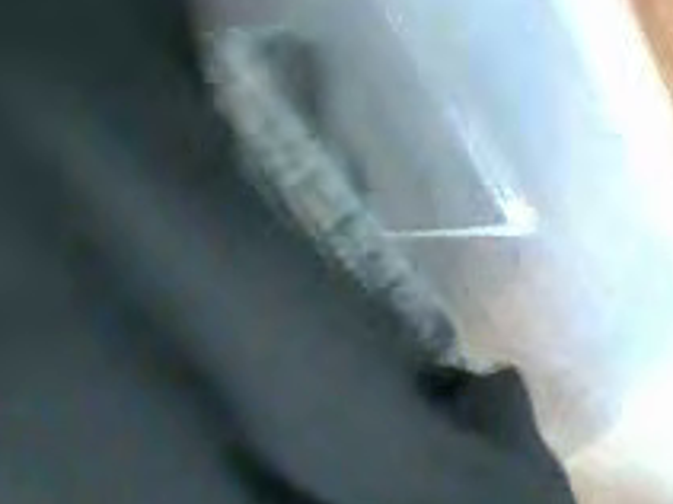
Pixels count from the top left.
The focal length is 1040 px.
### The surface at (515, 167): more than 470 mm from the lens or not? (Y/N)
N

### For this image, determine the depth of the surface at (486, 30). Measure in millimetres. No need to be exact. Tell me briefly.
Roughly 185 mm.

### i need the depth for the surface at (598, 311)
Measure in millimetres. No need to be exact. Tell me briefly.
Depth: 213 mm.

### Work out how far the surface at (464, 36) is from the camera's viewpoint. Measure in millimetres. No need to be exact. Answer in a sentence.
Its depth is about 191 mm.

### Could you estimate how far the surface at (547, 119) is from the camera? Measure in millimetres. No need to be exact. Answer in a sentence.
The surface at (547, 119) sits about 186 mm away.

### What distance separates the surface at (598, 311) from the surface at (515, 167)? Measure in millimetres. No need to be exact. Answer in a sentence.
The distance is about 36 mm.

